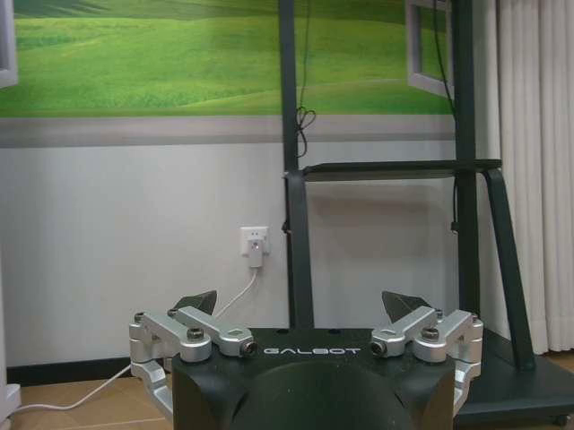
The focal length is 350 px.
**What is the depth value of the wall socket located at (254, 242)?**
104.9 centimetres

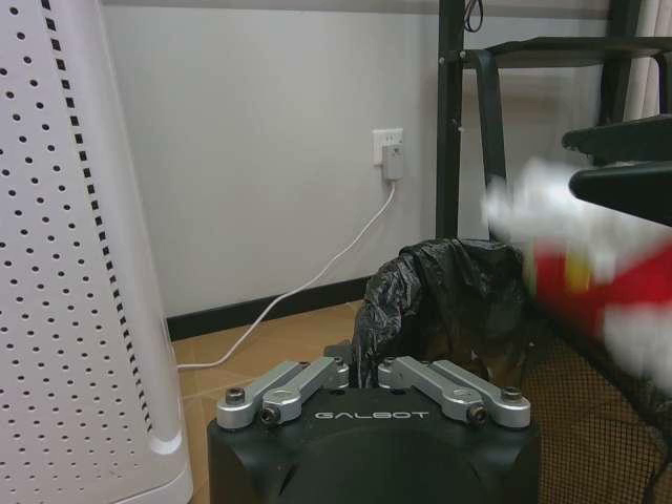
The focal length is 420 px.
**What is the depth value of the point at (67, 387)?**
38.0 centimetres

